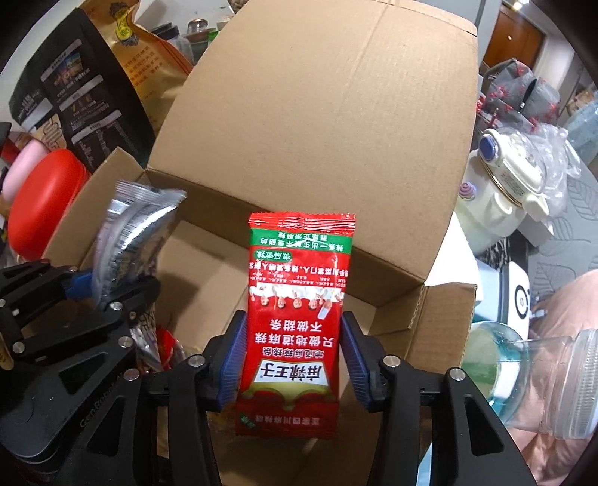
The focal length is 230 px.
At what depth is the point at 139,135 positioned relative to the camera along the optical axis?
0.18m

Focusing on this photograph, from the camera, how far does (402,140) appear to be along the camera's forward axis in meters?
0.11

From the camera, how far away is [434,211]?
0.11 m

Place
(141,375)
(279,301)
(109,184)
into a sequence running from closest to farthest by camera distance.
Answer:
(141,375)
(279,301)
(109,184)

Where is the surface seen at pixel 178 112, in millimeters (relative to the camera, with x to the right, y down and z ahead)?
(-95, -117, 144)

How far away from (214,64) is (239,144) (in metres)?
0.09

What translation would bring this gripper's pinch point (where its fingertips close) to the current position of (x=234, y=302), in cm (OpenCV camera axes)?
(-5.6, 0.6, 7.0)

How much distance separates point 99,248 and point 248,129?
0.394 feet

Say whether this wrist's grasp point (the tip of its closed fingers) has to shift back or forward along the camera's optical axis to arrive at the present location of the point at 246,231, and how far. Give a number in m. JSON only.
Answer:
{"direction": "forward", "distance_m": 0.055}

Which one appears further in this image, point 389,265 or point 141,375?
point 389,265

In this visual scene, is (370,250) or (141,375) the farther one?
(370,250)

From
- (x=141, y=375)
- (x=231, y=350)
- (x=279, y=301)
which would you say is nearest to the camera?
(x=141, y=375)

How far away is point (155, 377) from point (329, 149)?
0.465 feet

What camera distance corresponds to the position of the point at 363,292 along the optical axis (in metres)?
0.18

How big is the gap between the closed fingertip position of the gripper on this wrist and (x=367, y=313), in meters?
0.10

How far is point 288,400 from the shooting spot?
95 mm

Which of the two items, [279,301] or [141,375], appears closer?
[141,375]

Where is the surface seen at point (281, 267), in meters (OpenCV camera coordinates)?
(-0.006, 0.006, 0.111)

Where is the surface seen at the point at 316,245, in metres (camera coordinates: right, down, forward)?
(0.011, -0.005, 0.113)

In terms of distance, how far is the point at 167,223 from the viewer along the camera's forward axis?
4.54 inches

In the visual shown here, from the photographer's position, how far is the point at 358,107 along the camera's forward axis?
0.12 meters

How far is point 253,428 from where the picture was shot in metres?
0.09

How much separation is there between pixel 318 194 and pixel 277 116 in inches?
2.33

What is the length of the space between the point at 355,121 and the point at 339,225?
66 mm

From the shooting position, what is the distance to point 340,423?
138 mm

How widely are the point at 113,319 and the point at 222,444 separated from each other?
0.511 feet

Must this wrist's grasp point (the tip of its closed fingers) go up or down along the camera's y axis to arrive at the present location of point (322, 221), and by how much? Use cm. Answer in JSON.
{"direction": "up", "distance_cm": 5.3}
